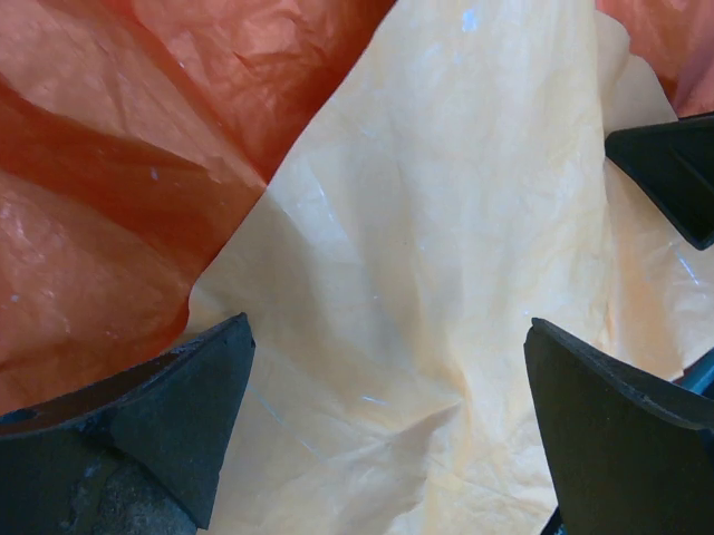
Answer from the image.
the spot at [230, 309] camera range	14.7 centimetres
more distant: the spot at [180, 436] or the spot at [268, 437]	The spot at [268, 437]
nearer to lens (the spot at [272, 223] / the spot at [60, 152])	The spot at [60, 152]
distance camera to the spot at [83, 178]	13.1 centimetres
